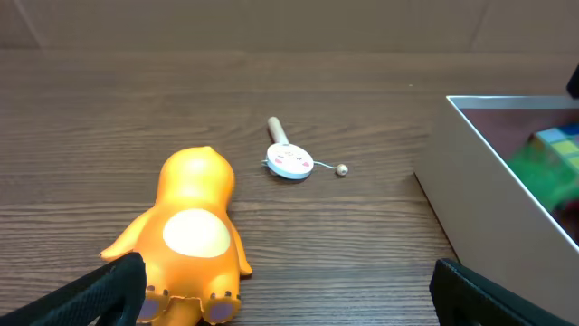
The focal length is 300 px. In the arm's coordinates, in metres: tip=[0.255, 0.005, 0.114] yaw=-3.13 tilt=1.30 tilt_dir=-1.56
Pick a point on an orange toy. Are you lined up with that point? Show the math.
Orange toy: at (184, 235)
Where the gripper would land if it went straight down: below the image
Gap right in the image: about -0.058 m
Gap up in the image: about 0.048 m
Image right, in the arm's axes = (cos(yaw), sin(yaw)) = (cos(-3.13), sin(-3.13)) = (-1.000, -0.012)
Image up, in the arm's axes = (-sin(yaw), cos(yaw)) = (0.012, -1.000)
Move = gap right * image right + gap up * image up = -0.058 * (-1.000, -0.012) + 0.048 * (0.012, -1.000) = (0.059, -0.047) m
Goal = tip + move = (0.255, 0.005) + (0.059, -0.047) = (0.314, -0.042) m
Length of the move = sqrt(0.059^2 + (-0.047)^2) = 0.075 m
Lined up (within 0.02 m)? 0.075 >= 0.02, so no
